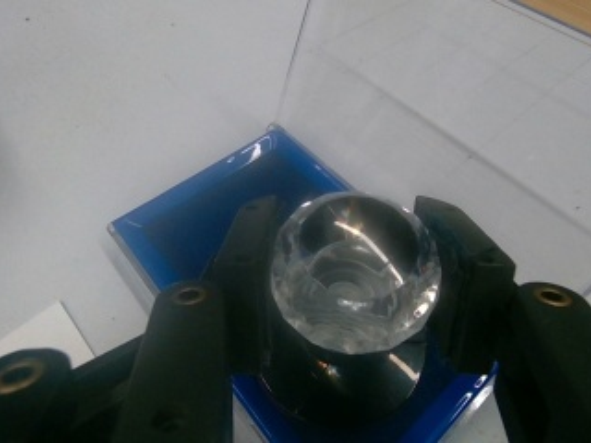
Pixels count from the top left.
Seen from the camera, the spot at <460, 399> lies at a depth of 12.1 cm.
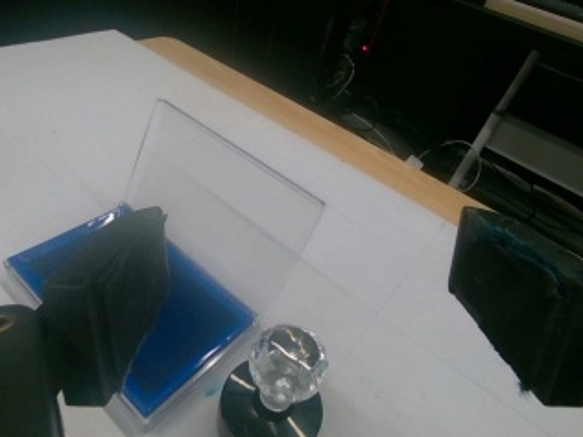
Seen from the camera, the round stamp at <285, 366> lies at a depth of 16.5 cm.
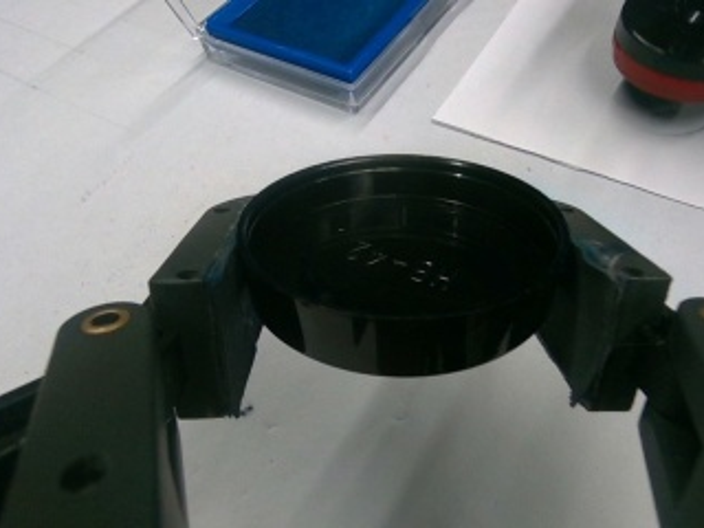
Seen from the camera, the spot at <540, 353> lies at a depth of 13.7 cm.
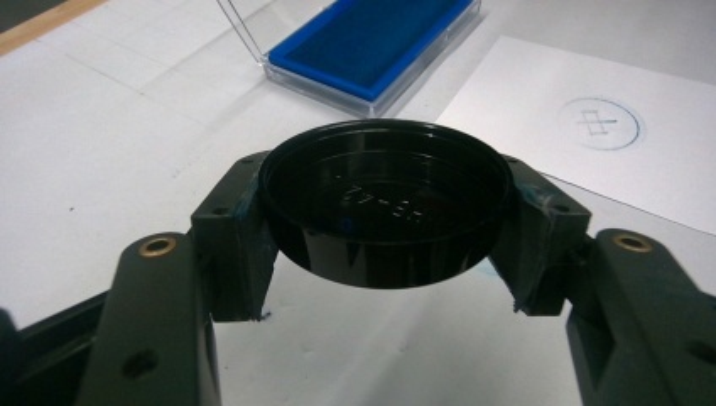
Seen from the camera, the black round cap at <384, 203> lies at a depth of 10.0 cm.
